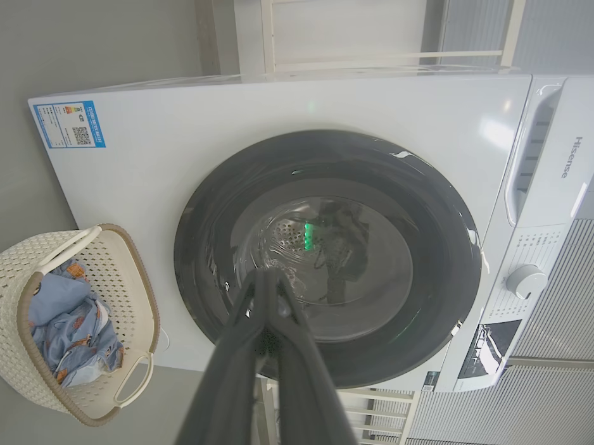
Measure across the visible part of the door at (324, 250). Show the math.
Real span: about 44.6 cm
Opposite edges: (187, 201), (472, 303)
Apparent span = sqrt((472 - 187)^2 + (303 - 201)^2) = 303 px
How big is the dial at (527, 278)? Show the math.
Real span: about 5.2 cm
Opposite edges: (516, 296), (536, 267)
Apparent span = sqrt((536 - 516)^2 + (296 - 267)^2) = 35 px
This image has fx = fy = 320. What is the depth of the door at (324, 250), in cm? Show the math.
Distance from the camera = focal length * real span / apparent span = 320 * 44.6 / 303 = 47.1 cm
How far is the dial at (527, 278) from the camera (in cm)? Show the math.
Distance from the camera = focal length * real span / apparent span = 320 * 5.2 / 35 = 47.5 cm
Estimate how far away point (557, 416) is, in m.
1.53
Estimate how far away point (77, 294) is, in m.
0.49
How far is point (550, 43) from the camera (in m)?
0.97
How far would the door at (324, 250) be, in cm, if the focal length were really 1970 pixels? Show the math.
Distance from the camera = focal length * real span / apparent span = 1970 * 44.6 / 303 = 290.0 cm
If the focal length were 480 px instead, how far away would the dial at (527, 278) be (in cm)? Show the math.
Distance from the camera = focal length * real span / apparent span = 480 * 5.2 / 35 = 71.3 cm
